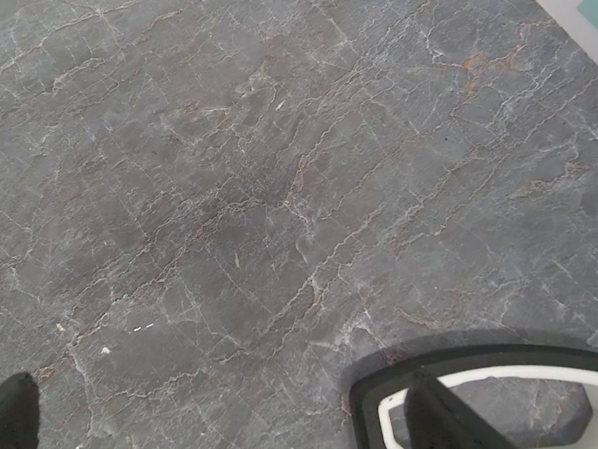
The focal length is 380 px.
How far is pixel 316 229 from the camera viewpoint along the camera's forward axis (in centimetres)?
23.4

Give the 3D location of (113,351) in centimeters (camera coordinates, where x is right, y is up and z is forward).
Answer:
(-10.3, -6.5, 20.3)

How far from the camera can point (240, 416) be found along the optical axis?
205 mm

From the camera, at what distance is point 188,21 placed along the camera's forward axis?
26.2 cm

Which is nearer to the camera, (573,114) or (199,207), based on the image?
(199,207)

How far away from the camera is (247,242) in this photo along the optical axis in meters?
0.227

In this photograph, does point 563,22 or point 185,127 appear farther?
point 563,22

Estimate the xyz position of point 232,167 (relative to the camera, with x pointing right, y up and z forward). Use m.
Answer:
(-0.044, 0.034, 0.238)

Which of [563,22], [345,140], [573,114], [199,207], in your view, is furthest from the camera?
[563,22]

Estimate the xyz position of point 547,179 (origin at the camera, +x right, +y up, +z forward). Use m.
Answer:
(0.141, 0.027, 0.258)

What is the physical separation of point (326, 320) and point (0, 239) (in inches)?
7.89

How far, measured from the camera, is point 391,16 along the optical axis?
0.279 meters

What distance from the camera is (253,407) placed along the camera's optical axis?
0.678ft

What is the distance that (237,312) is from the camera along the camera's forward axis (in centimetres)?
21.7

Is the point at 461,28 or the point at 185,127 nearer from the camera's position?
the point at 185,127

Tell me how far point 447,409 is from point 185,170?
0.615 ft

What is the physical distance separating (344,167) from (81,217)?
166 mm

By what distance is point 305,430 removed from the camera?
20.8cm

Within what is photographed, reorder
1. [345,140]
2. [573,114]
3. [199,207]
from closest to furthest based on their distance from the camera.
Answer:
[199,207] → [345,140] → [573,114]

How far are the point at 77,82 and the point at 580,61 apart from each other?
338 mm

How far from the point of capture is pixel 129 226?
0.221 m

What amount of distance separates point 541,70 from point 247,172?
0.663 feet

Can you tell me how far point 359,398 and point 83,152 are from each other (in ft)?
0.687
